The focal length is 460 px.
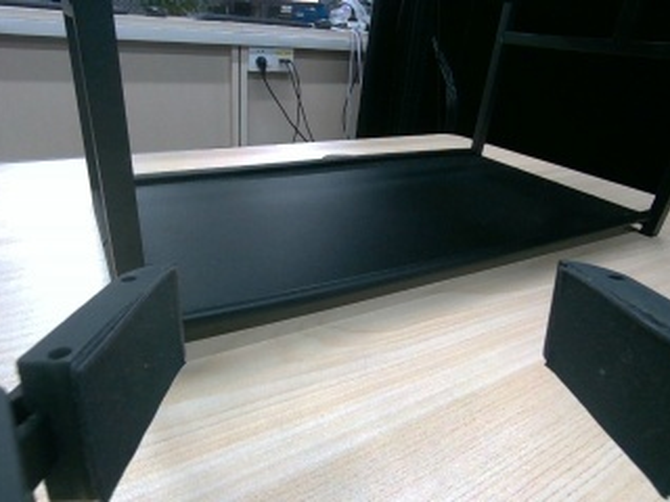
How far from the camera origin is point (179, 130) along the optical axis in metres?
1.453

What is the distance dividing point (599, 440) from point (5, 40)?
1438mm

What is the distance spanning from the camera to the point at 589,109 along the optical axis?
39.00 inches

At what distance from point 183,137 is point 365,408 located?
4.693 ft

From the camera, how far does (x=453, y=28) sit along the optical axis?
4.149ft

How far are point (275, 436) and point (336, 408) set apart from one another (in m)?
0.031

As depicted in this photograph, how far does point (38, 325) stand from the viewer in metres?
0.235

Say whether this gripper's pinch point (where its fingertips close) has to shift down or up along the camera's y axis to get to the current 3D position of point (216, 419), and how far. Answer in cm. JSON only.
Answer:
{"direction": "down", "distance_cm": 6.4}

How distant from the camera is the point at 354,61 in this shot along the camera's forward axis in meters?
1.629

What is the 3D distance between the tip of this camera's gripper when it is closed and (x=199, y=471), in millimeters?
110

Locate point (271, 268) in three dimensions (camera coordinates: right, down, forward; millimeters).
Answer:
(-40, 11, 286)

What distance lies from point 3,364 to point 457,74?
130.6 centimetres

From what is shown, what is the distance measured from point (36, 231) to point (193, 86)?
1.201 meters

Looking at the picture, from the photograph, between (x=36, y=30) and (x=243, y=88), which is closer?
(x=36, y=30)

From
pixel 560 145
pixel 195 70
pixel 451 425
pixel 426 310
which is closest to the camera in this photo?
pixel 451 425

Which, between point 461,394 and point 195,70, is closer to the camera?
point 461,394

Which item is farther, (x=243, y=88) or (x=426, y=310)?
(x=243, y=88)

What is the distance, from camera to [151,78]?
133.3cm

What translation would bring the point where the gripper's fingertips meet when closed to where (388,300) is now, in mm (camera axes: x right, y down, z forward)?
(26, 24, 181)

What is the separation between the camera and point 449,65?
129.5cm

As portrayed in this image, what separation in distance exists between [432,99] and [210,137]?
72.9 centimetres

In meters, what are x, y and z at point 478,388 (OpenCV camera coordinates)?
(0.071, 0.068, 0.227)

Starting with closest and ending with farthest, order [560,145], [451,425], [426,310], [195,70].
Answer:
1. [451,425]
2. [426,310]
3. [560,145]
4. [195,70]

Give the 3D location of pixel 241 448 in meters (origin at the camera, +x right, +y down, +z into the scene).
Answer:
(-0.037, 0.079, 0.181)

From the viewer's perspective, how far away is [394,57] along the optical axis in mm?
1369

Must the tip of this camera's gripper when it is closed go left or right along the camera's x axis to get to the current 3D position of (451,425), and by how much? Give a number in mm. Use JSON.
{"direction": "right", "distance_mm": 44}

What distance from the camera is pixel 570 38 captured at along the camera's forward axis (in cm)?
34.2
